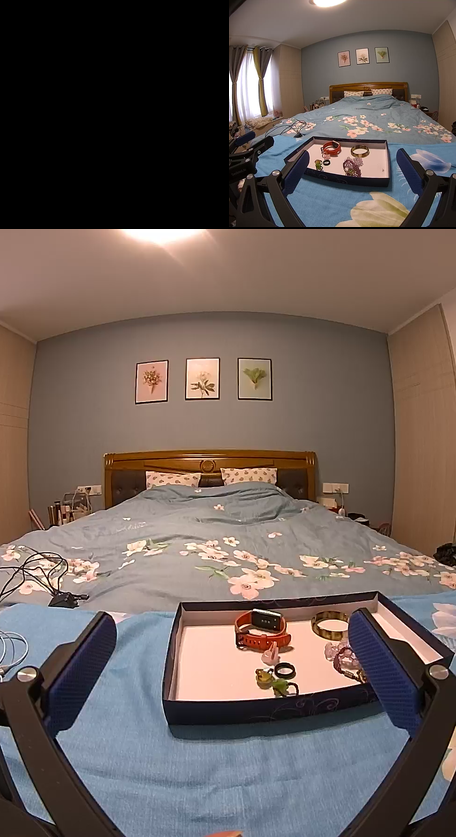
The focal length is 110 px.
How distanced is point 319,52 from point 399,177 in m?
3.110

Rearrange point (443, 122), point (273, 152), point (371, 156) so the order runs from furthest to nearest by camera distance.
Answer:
1. point (443, 122)
2. point (273, 152)
3. point (371, 156)

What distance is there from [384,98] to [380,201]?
6.224ft

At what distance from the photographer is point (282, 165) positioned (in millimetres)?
286

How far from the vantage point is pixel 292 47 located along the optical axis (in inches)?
93.77

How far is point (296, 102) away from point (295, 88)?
16.35 inches

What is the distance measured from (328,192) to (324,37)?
3.075 metres

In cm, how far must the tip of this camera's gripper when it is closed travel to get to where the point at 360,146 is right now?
26.3

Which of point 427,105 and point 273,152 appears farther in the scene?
point 427,105

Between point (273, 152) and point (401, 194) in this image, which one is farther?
point (273, 152)

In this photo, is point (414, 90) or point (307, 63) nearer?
point (414, 90)

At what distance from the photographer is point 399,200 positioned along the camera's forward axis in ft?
0.449

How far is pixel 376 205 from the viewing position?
142 mm

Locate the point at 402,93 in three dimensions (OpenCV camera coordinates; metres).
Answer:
(1.239, -0.430, 1.982)

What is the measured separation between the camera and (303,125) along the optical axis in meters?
1.078

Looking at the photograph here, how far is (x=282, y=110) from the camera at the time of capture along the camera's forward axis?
92.58 inches

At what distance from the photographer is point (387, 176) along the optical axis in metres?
0.215

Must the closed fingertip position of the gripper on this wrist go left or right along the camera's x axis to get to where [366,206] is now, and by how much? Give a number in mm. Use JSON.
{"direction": "right", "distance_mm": 29}

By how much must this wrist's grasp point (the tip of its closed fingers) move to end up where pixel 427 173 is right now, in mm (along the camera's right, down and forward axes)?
(50, -1, -74)

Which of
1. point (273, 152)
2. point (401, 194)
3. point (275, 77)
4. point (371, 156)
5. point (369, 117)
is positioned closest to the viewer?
point (401, 194)

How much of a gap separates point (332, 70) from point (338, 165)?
2582 mm

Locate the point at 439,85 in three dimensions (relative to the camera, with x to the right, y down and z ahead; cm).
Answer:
(219.4, -70.5, 166.6)

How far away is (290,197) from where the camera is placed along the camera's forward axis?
16.7 centimetres

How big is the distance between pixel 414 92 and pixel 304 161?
8.285 feet

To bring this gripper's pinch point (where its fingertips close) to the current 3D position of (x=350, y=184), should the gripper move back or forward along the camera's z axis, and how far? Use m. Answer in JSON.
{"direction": "forward", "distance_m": 0.083}

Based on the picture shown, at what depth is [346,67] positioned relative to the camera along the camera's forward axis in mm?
2403

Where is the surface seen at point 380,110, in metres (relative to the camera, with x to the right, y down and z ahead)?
(0.501, -0.042, 1.361)
